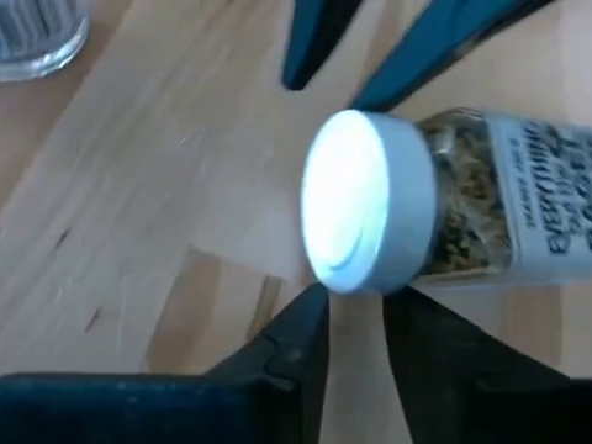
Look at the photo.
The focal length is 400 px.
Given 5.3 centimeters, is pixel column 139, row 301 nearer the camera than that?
no
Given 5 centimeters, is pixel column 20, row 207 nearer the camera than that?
no
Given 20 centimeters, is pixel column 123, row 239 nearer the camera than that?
yes
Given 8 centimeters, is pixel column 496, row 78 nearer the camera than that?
no
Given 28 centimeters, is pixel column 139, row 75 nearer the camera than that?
yes
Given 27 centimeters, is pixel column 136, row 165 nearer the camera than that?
yes
